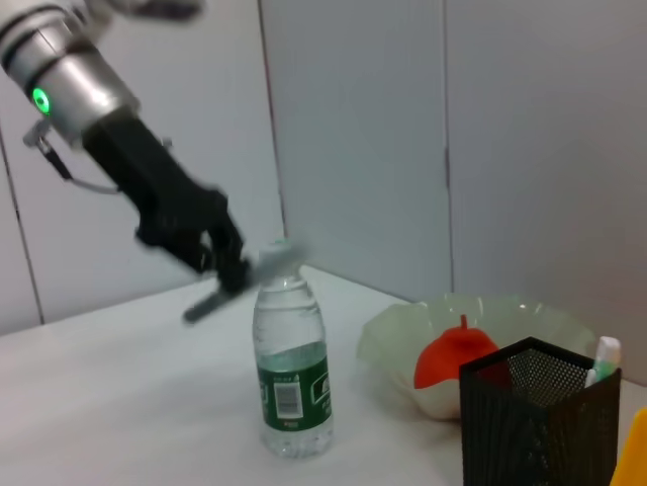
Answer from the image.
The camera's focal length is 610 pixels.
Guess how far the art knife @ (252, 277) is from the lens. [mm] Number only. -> 497
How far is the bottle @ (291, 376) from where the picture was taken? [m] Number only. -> 0.486
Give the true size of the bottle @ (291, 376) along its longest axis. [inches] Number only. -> 6.0
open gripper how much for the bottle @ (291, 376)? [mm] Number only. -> 57
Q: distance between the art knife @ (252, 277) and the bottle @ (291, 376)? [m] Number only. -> 0.085
